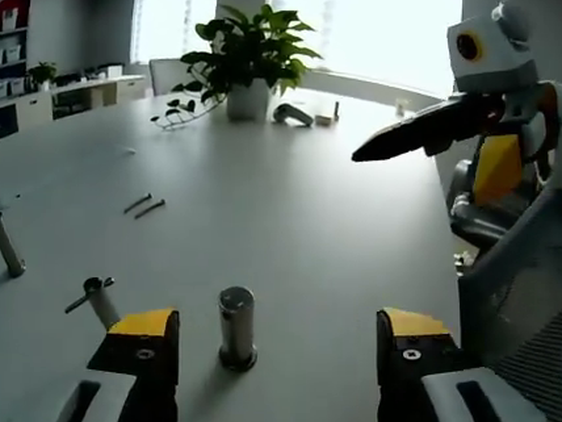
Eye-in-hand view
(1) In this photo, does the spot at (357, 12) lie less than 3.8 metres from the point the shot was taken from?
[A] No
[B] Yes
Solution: [B] Yes
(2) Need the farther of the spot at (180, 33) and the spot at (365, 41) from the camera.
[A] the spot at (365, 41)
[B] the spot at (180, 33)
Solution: [B] the spot at (180, 33)
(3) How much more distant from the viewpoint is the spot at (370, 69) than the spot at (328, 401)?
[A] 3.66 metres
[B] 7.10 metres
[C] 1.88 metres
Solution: [C] 1.88 metres
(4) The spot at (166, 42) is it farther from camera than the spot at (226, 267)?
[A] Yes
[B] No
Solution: [A] Yes
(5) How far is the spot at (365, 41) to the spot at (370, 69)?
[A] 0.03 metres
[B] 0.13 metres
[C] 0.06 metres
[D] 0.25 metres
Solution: [D] 0.25 metres
